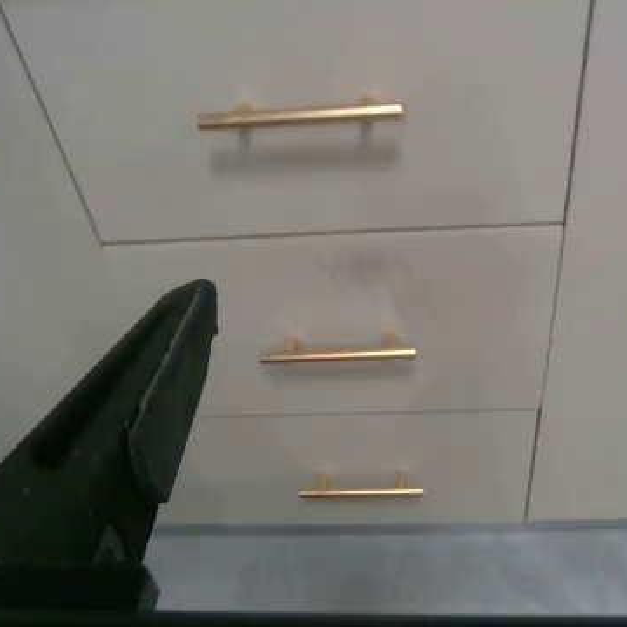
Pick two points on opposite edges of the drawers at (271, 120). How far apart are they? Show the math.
True span: about 37.4 cm
Endpoints: (54, 120), (570, 120)
Span in the image = 570 - 54 = 516 px
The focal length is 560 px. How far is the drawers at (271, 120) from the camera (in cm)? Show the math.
Depth = focal length * true span / span in the image = 560 * 37.4 / 516 = 40.6 cm
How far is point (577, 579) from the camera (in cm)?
74.0
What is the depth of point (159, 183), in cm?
43.9
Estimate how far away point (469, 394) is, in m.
0.563
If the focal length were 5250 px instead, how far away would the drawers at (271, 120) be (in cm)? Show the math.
Depth = focal length * true span / span in the image = 5250 * 37.4 / 516 = 380.5 cm
